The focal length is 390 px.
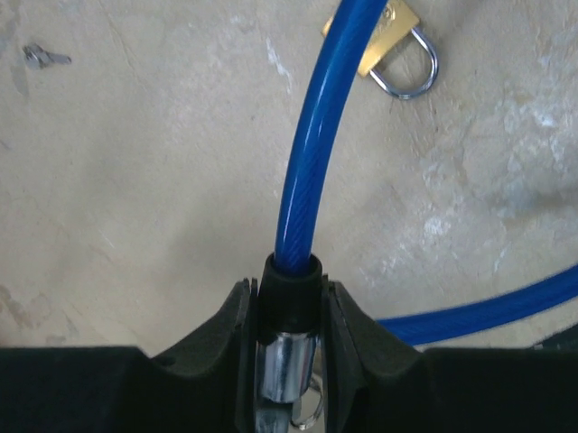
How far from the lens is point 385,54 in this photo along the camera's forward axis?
18.9 cm

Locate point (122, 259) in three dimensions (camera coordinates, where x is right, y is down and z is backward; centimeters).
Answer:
(-13.8, 3.6, -32.6)

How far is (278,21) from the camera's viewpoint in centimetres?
20.5

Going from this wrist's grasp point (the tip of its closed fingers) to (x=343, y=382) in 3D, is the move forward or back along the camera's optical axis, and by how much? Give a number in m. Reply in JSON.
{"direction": "back", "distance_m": 0.065}

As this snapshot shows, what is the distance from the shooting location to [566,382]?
0.032 m

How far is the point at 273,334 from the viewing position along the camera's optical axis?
13.2 cm

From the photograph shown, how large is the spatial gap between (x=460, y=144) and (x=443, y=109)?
0.81 inches

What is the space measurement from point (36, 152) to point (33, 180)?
0.090ft

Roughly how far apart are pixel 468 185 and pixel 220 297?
0.648 ft

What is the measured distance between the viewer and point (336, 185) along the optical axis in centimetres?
23.6

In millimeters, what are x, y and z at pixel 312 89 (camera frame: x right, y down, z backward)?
(7, -36, -112)

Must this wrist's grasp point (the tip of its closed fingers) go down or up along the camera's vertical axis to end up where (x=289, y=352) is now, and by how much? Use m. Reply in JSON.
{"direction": "down", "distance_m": 0.019}

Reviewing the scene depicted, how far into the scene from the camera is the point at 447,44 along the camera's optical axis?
0.186 meters

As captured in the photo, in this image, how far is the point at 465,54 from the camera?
7.30 inches

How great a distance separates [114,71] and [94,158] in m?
0.069

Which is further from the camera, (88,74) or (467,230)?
(88,74)

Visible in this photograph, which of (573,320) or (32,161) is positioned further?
(32,161)

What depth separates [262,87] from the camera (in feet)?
0.734

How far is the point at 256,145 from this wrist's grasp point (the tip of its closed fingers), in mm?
119

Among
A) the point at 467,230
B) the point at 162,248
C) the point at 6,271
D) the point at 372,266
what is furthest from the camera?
the point at 6,271

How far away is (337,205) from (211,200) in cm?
8.7

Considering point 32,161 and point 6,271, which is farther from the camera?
point 6,271

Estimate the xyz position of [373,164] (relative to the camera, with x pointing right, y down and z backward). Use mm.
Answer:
(48, -30, -224)

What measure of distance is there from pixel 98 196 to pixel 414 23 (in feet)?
0.817

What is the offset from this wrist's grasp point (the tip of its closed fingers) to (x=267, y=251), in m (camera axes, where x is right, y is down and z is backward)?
(-0.016, -0.004, -0.127)

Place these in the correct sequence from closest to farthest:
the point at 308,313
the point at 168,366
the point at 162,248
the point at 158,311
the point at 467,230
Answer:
the point at 168,366, the point at 308,313, the point at 467,230, the point at 162,248, the point at 158,311

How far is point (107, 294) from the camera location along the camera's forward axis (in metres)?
0.352
